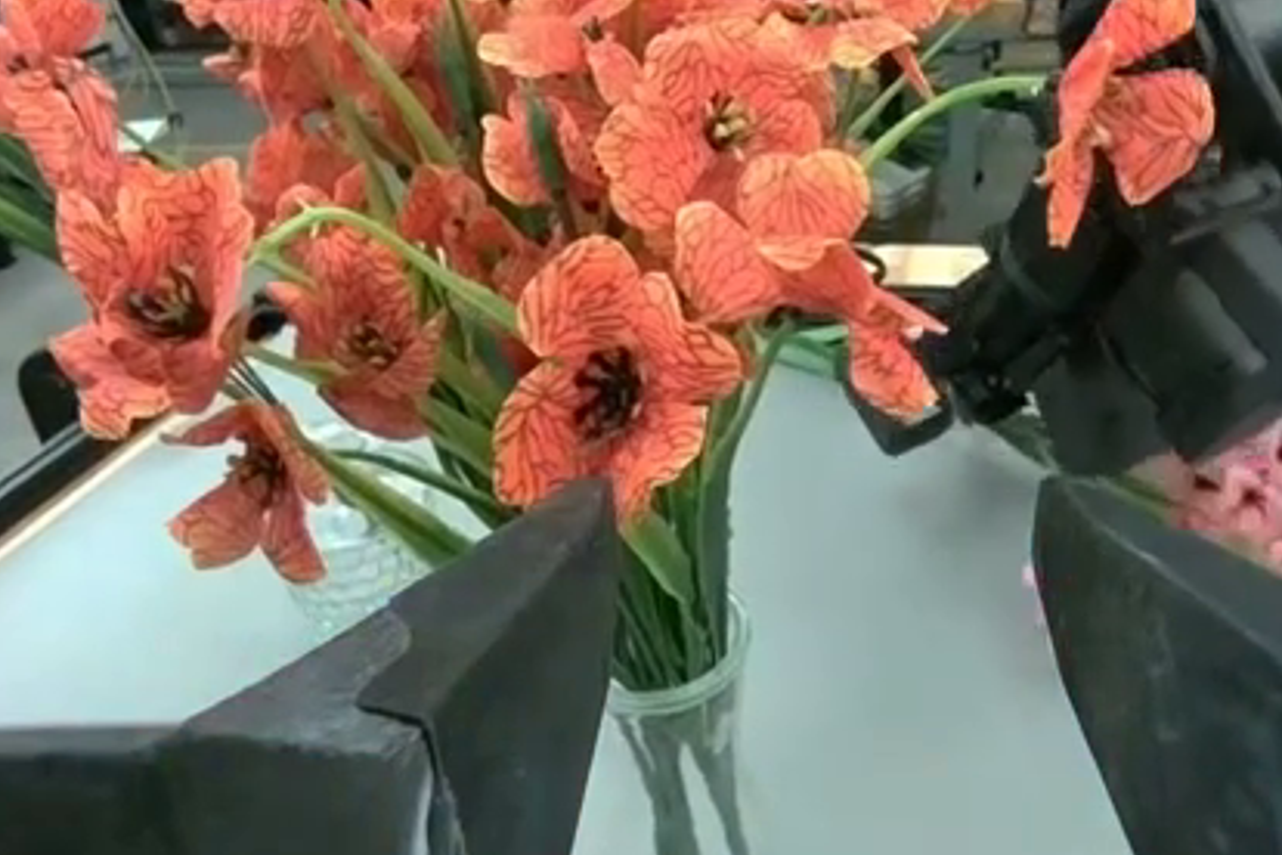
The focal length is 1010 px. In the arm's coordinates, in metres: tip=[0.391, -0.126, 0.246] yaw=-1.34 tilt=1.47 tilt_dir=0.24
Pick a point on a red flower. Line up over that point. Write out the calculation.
Red flower: at (246, 515)
Going straight down, the gripper lands: below the picture
Gap right in the picture ≈ -0.085 m
Gap up in the picture ≈ 0.035 m
Picture right, in the arm's axes = (cos(yaw), sin(yaw)) = (cos(-1.34), sin(-1.34)) = (0.229, -0.973)
Picture up, in the arm's axes = (-sin(yaw), cos(yaw)) = (0.973, 0.229)
Move = gap right × picture right + gap up × picture up = -0.085 × (0.229, -0.973) + 0.035 × (0.973, 0.229) = (0.015, 0.091) m
Target = tip + move = (0.391, -0.126) + (0.015, 0.091) = (0.406, -0.035) m
Distance to move = √(0.015² + 0.091²) = 0.092 m
Lined up before moving (within 0.02 m)? 0.092 ≥ 0.02, so no
